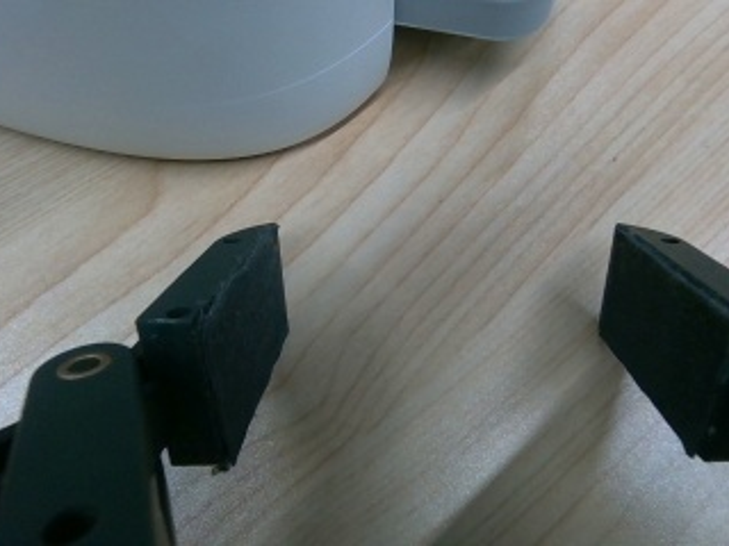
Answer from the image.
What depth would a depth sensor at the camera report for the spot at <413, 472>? 9.2 cm.
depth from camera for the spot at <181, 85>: 10.2 cm.
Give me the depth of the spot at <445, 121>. 12.8 cm.
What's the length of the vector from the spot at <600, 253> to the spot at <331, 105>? 7.1 cm.
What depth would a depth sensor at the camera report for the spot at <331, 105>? 11.7 cm.
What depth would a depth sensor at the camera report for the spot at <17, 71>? 10.8 cm.
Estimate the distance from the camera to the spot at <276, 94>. 10.7 cm.
